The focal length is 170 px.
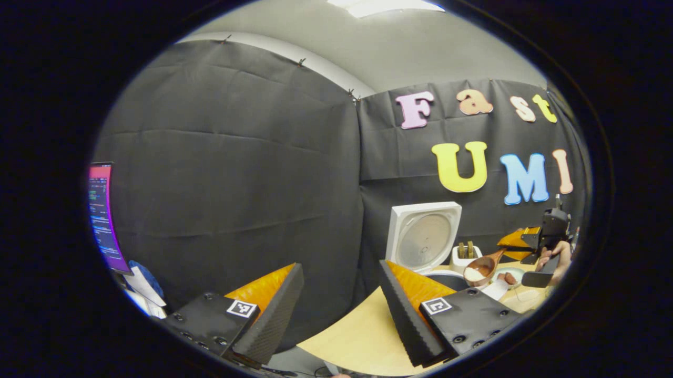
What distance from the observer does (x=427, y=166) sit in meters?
0.907

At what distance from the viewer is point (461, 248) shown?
0.543 meters

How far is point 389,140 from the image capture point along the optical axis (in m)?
1.097

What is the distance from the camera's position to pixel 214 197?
0.491m

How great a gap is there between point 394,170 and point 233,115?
0.980 m

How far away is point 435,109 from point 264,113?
3.442 ft

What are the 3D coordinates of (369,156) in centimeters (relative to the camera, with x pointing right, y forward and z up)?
(23.1, 118.8, 29.4)

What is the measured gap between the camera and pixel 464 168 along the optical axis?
75.4 centimetres

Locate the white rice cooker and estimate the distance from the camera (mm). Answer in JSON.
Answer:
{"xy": [444, 275], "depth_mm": 415}

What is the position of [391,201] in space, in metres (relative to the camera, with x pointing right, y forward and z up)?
(0.343, 1.043, -0.076)

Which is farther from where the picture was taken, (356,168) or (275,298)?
(356,168)

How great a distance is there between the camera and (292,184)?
2.582 ft

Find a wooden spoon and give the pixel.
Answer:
(481, 270)

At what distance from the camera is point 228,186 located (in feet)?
1.768

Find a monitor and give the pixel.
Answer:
(104, 215)

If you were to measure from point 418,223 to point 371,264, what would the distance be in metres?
0.813

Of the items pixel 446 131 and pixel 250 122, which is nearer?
pixel 250 122

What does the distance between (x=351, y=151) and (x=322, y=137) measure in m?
0.299

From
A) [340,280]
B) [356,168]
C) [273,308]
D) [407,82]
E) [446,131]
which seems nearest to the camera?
[273,308]

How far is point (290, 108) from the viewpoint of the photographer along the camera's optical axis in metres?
0.772
